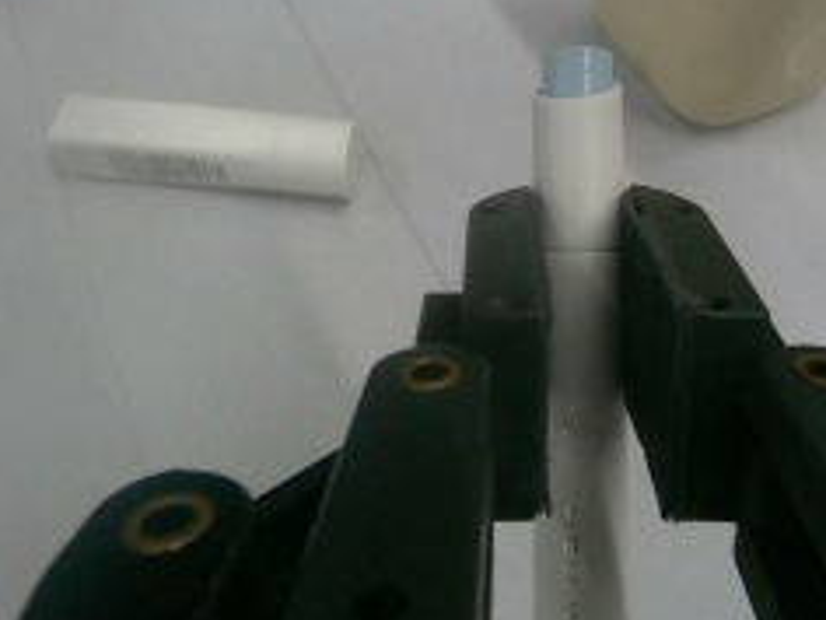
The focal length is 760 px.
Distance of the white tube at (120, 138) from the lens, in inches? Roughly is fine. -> 9
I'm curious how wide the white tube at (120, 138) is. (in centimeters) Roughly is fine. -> 2
